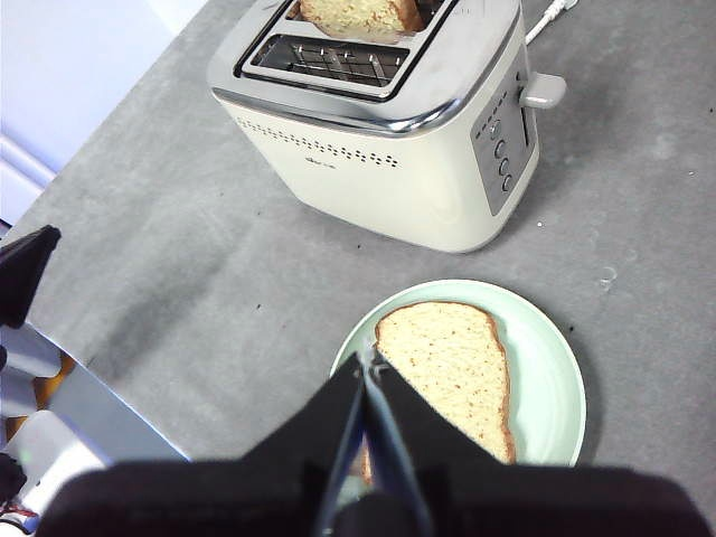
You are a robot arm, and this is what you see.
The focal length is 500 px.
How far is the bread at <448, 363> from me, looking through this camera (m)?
0.403

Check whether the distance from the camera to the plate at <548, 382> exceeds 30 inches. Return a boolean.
False

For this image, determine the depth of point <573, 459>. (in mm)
342

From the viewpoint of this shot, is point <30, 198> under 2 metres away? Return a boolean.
True

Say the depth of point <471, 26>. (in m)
0.339

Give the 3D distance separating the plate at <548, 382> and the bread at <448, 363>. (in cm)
7.6

